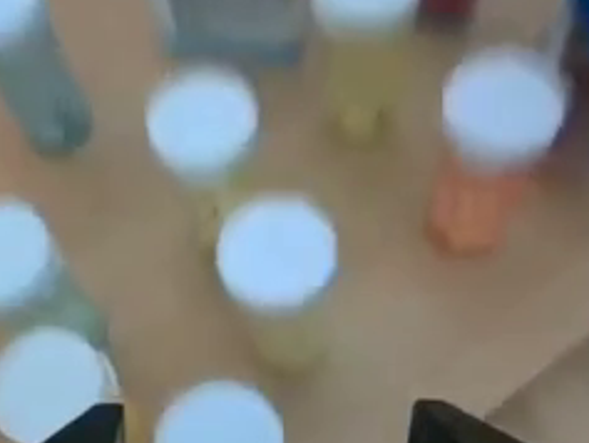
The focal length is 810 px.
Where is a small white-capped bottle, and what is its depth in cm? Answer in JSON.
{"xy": [202, 118], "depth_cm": 19.1}
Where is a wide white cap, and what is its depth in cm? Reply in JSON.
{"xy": [219, 429], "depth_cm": 17.0}
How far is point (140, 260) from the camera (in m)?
0.25
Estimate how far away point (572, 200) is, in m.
0.23
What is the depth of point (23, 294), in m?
0.18
